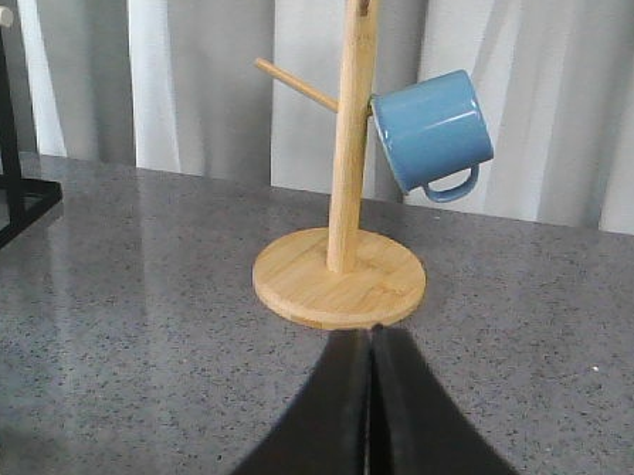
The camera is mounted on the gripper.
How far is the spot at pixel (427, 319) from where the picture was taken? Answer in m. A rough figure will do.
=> 0.50 meters
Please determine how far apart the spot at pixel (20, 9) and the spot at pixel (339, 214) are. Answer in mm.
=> 370 millimeters
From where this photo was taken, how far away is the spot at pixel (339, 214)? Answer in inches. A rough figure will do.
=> 20 inches
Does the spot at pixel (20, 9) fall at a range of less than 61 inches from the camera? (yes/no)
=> yes
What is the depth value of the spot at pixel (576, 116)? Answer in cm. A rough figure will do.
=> 60 centimeters
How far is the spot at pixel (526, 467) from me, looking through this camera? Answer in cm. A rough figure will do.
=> 38 centimeters
